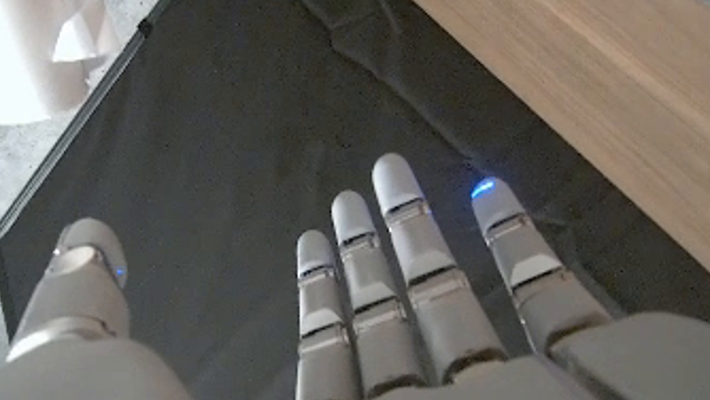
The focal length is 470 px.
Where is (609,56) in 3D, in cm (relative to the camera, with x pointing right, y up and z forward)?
(17.3, 8.7, 37.0)

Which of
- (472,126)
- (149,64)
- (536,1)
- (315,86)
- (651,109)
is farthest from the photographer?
(149,64)

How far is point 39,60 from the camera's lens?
205mm

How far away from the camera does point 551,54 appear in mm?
435

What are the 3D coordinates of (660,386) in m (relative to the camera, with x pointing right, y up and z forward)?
(0.040, -0.023, 0.065)

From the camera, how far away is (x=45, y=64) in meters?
0.207

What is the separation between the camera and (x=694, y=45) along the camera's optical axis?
0.301m

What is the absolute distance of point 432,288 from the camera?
0.386 ft

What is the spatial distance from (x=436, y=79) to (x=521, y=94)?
0.096 meters

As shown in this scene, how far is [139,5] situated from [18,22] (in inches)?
31.61

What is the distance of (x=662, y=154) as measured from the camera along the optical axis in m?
0.382

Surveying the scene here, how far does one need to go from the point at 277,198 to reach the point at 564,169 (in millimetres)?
326

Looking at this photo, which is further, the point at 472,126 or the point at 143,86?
the point at 143,86

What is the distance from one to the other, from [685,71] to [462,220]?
0.218 meters

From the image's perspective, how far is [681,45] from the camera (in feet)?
1.011

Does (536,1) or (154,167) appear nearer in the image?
(536,1)

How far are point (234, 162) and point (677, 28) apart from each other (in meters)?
0.508

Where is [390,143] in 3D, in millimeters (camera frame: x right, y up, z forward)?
(37, 56, 569)

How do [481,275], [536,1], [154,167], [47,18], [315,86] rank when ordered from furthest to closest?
[154,167] > [315,86] > [481,275] > [536,1] > [47,18]

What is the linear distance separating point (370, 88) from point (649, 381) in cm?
56.5

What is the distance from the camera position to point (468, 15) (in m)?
0.526

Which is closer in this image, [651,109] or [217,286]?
[651,109]

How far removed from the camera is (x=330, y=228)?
0.559 metres
